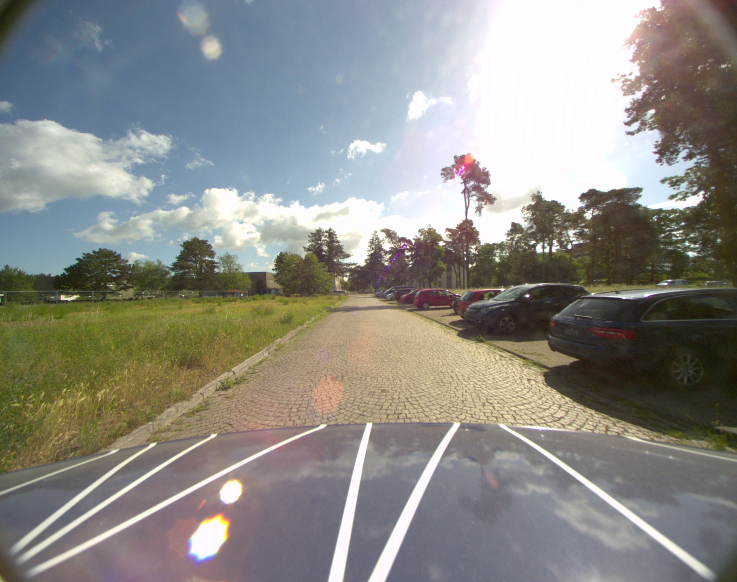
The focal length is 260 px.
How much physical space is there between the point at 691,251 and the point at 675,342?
22.4 metres

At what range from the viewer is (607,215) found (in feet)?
154

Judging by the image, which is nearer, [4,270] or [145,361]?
[145,361]

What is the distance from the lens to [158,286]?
7925cm

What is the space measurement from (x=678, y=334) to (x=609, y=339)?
2.60 feet

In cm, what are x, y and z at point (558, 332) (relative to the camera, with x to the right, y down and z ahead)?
(350, 72, 479)

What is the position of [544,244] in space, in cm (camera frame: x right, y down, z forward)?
(3564, -1006, 5290)

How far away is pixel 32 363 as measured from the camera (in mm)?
5088

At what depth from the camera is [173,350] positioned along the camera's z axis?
227 inches

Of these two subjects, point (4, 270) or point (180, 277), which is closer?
point (180, 277)

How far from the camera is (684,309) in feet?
12.7

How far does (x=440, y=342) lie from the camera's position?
7840mm

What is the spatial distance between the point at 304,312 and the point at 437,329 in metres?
9.64

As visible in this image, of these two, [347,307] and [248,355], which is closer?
[248,355]

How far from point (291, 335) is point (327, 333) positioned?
4.47 feet

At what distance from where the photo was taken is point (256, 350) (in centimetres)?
687

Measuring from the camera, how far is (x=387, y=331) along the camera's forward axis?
10.0 m

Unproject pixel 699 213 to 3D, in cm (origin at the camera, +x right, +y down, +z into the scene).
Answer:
(2133, -521, 1673)

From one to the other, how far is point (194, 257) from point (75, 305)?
63.8 m

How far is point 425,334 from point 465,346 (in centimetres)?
180

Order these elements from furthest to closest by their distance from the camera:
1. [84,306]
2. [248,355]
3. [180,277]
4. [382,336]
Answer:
[180,277] > [84,306] > [382,336] > [248,355]

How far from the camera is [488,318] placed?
326 inches

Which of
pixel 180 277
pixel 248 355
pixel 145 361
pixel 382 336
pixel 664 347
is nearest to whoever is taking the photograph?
pixel 664 347
